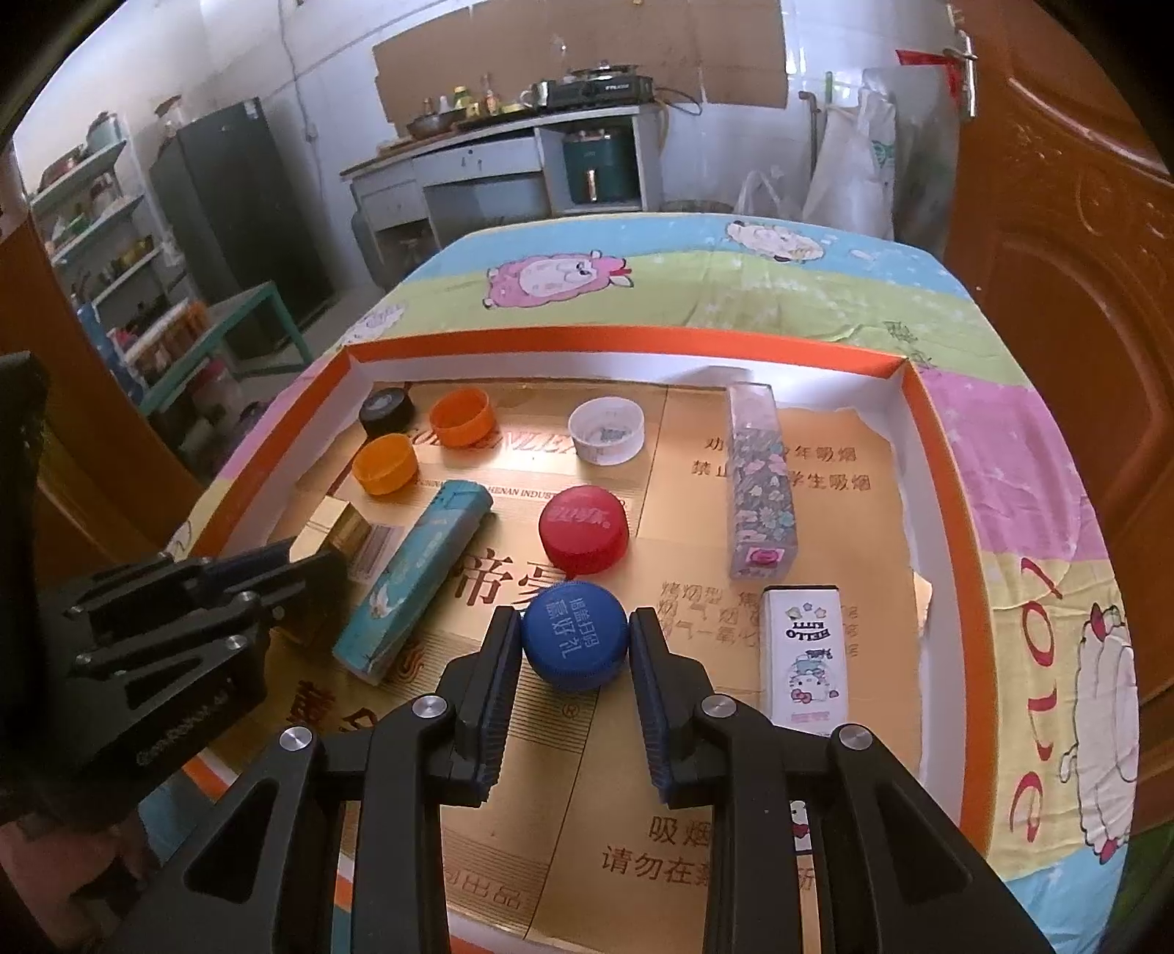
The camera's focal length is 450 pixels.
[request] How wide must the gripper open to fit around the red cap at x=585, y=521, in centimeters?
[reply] 2.8
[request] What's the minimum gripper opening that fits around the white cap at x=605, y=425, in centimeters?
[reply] 2.9
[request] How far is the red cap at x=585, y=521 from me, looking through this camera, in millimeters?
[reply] 146
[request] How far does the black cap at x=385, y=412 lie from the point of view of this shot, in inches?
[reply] 8.4
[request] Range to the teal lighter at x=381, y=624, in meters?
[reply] 0.135
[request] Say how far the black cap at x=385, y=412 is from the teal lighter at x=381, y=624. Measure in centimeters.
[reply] 12.2
